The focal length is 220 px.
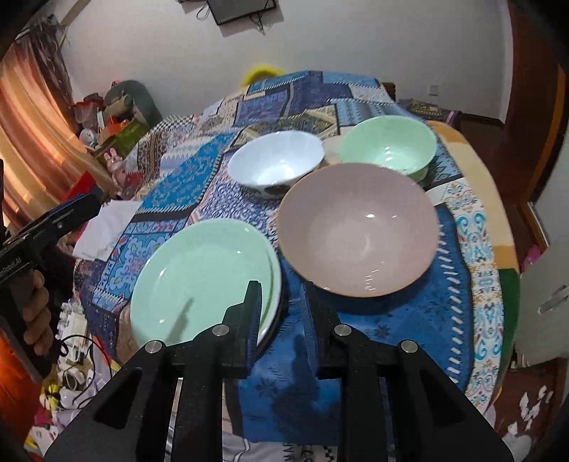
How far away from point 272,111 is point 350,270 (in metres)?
0.568

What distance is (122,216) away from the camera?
2.227ft

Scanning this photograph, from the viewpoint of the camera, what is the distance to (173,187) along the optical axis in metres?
0.440

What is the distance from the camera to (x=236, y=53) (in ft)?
3.531

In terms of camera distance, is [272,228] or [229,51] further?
[229,51]

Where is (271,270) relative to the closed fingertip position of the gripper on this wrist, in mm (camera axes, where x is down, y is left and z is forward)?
(-4, 8, 79)

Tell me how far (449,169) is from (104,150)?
191.8cm

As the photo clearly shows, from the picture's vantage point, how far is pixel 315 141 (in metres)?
0.307

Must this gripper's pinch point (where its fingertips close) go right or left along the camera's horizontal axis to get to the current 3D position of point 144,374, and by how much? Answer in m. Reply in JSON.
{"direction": "left", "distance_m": 0.043}

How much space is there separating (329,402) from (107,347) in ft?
1.052

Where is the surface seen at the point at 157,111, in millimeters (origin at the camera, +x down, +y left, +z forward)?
(-1023, 993, 1384)

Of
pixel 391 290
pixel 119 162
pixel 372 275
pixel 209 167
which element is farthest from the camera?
pixel 119 162

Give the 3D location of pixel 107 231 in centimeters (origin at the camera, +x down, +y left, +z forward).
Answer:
(-1.8, 67.4, 67.6)

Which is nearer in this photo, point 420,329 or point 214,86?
point 420,329

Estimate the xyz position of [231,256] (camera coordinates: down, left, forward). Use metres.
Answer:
(0.023, 0.054, 0.250)

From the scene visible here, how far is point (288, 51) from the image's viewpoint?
41.71 inches

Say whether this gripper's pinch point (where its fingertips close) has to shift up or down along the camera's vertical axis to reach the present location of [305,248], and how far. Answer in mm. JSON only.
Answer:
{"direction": "up", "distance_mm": 24}

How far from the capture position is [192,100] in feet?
4.503

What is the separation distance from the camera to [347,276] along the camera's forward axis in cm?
20.6

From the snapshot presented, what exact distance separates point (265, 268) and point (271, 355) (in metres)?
0.084

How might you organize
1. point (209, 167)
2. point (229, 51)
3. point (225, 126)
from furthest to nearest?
point (229, 51) > point (225, 126) > point (209, 167)

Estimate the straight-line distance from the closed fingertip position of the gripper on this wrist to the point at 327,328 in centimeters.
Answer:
5.6

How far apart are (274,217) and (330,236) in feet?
0.261

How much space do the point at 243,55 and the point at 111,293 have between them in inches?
60.37

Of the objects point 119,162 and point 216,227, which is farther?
point 119,162

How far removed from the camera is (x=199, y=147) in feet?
2.043

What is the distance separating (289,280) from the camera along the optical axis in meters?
0.223
